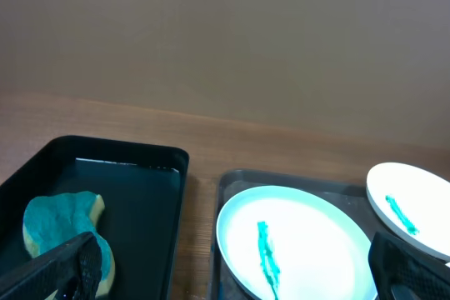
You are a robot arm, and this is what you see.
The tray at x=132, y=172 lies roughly 329 mm from the fingertips.
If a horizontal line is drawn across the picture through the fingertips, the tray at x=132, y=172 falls above it.
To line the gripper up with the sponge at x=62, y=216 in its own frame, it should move 170 mm left and 101 mm down.
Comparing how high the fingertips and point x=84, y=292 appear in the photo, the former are higher.
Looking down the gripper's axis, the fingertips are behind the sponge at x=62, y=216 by 137 mm.
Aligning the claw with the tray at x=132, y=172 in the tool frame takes 149 mm left and 126 mm down.
